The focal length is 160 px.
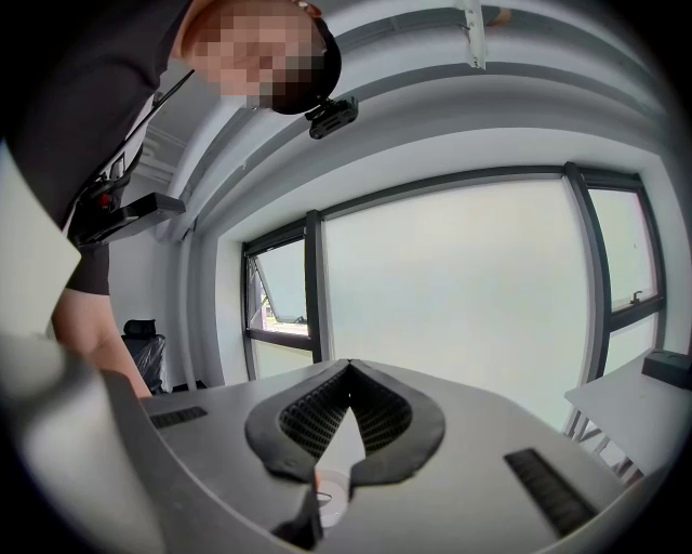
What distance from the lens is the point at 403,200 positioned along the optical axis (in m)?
0.85

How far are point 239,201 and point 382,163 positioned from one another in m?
1.09

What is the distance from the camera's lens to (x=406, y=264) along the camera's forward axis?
832 millimetres

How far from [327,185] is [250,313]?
4.281 ft

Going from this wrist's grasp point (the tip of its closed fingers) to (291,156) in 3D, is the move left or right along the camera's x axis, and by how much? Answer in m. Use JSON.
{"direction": "left", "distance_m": 0.324}

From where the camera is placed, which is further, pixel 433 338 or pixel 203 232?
pixel 203 232

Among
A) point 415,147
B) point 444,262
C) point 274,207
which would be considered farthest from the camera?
point 274,207

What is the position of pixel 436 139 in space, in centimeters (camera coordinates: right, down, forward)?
(33.3, -53.2, 46.8)

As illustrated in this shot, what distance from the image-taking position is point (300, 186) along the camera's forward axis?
0.75m

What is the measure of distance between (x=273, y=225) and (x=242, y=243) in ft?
1.73

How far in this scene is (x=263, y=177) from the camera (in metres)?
0.92

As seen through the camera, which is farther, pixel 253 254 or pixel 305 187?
pixel 253 254

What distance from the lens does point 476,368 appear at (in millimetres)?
633

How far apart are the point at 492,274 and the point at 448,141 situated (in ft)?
2.03

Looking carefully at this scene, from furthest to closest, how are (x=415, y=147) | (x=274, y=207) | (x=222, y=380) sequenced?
1. (x=222, y=380)
2. (x=274, y=207)
3. (x=415, y=147)

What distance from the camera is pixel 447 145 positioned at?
492mm

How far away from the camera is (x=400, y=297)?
837 millimetres

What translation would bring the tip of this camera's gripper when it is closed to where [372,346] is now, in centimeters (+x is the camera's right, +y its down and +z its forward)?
(14.2, 33.9, 78.5)

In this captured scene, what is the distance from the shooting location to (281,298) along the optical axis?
1.47 meters

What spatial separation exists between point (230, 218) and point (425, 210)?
1404 mm

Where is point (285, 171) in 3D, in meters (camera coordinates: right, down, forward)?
(-0.363, -0.618, 0.814)

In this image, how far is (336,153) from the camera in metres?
0.66

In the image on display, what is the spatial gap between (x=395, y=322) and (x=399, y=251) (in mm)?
383

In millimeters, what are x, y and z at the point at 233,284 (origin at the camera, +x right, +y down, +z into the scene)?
(-1049, 52, 1303)

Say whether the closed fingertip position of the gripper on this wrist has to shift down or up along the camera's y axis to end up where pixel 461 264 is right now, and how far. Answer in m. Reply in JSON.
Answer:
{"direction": "up", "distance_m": 0.120}

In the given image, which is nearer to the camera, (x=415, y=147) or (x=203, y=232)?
(x=415, y=147)

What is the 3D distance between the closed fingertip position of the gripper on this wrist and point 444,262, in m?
0.81
